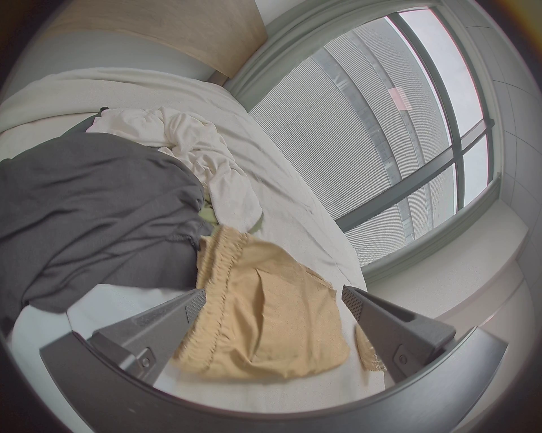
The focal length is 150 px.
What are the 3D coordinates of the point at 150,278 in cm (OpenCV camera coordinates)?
(-11.4, 5.9, 10.7)

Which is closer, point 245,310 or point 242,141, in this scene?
point 245,310

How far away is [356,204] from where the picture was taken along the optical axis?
52.63 inches

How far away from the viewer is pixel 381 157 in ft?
3.428

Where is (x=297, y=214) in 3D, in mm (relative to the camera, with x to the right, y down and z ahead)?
(105, -7, 550)

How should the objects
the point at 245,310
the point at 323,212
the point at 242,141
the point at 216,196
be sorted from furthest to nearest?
the point at 323,212
the point at 242,141
the point at 216,196
the point at 245,310

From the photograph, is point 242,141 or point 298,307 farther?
point 242,141

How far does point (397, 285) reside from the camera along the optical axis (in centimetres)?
137.5

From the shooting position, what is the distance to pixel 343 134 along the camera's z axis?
1001mm

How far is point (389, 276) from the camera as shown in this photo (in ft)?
4.918

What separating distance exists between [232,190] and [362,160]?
4.202 feet

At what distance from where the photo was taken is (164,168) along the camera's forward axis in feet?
0.492

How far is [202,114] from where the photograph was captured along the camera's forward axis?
0.376 metres

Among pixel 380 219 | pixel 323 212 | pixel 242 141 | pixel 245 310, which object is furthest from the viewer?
pixel 380 219

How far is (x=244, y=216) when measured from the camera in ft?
0.894

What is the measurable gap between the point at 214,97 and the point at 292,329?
865 mm

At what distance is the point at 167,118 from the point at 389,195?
162.8 cm

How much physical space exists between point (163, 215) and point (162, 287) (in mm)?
73

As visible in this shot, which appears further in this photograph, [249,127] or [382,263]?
[382,263]

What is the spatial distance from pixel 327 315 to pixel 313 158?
1123mm

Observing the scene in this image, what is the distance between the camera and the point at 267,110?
978 mm

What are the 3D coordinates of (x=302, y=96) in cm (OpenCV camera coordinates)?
(24.2, -89.9, 88.6)

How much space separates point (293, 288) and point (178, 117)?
1.193 feet
